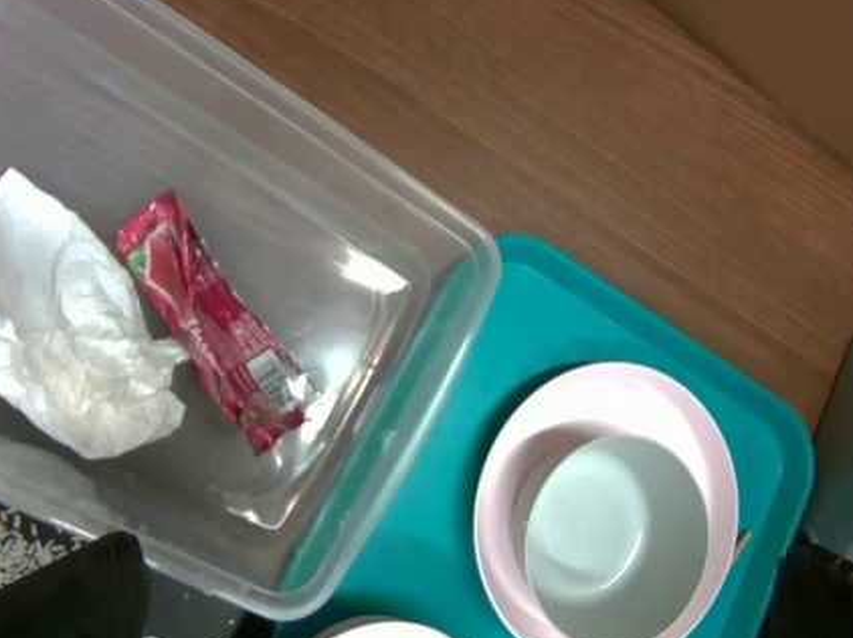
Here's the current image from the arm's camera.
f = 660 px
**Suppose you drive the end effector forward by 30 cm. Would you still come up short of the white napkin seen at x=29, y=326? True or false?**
False.

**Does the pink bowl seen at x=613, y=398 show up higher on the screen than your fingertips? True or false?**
True.

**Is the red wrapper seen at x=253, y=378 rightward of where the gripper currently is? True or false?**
False.

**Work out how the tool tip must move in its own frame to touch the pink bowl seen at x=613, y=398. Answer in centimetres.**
Right by 9.4 cm; down by 14.7 cm; forward by 28.7 cm.

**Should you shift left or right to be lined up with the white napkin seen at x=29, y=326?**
Left.

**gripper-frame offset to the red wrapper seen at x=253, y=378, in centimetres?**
Left by 10.9 cm; down by 9.6 cm; forward by 22.3 cm.

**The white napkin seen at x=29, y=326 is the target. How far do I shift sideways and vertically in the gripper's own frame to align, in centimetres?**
Left by 19.0 cm; down by 4.9 cm.

